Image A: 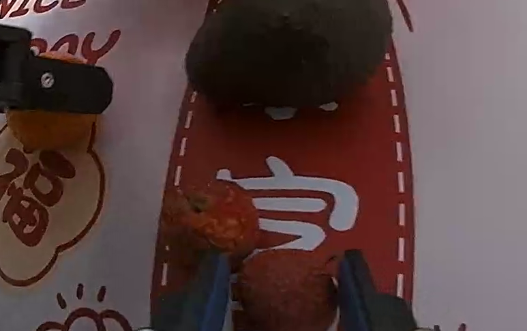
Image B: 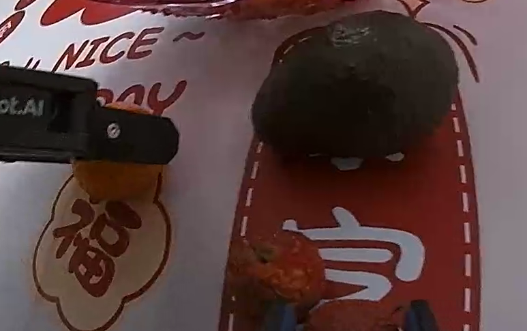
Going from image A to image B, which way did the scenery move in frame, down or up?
Down
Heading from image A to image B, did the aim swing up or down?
Up
